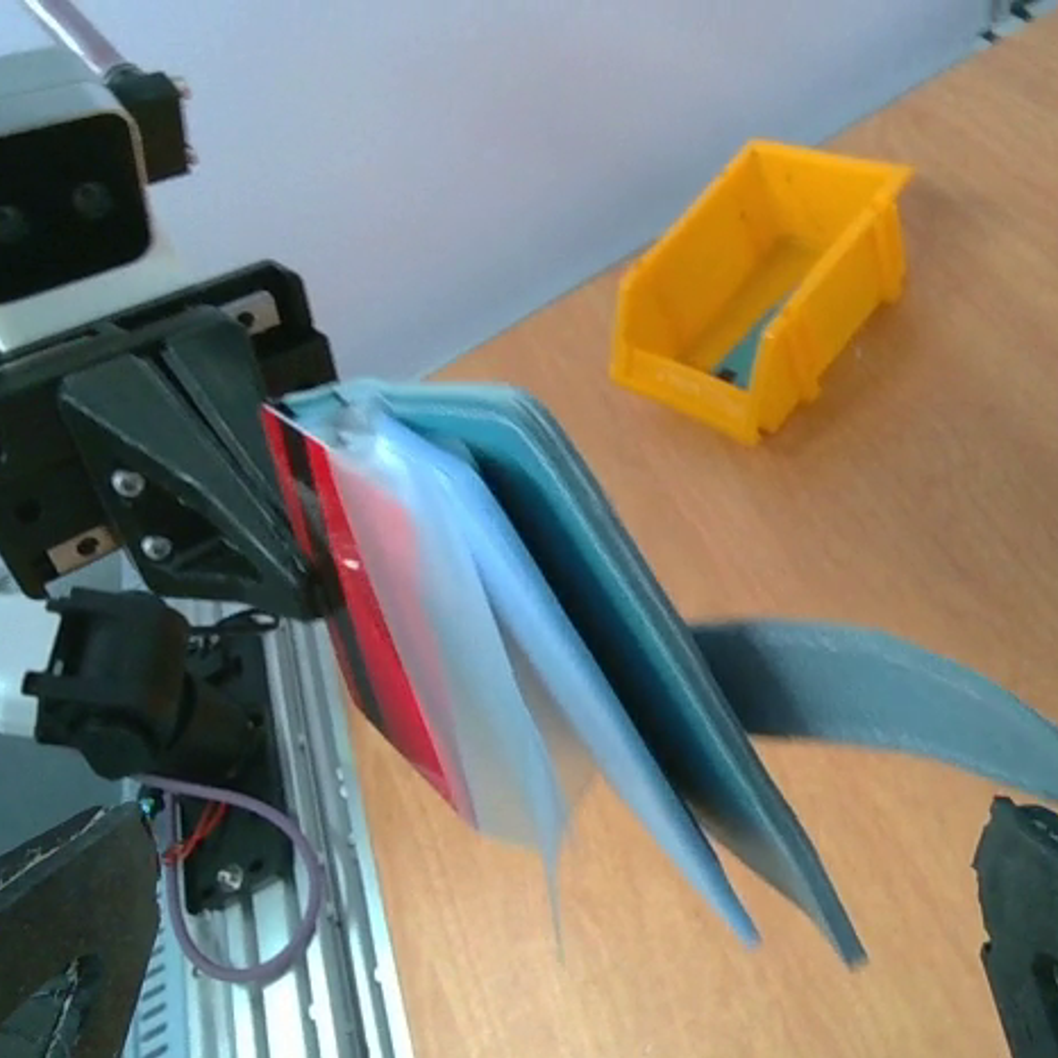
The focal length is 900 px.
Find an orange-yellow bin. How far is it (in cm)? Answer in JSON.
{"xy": [795, 232], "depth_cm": 61.2}
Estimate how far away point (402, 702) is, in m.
0.186
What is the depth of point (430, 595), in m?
0.148
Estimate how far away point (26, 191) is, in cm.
18.2
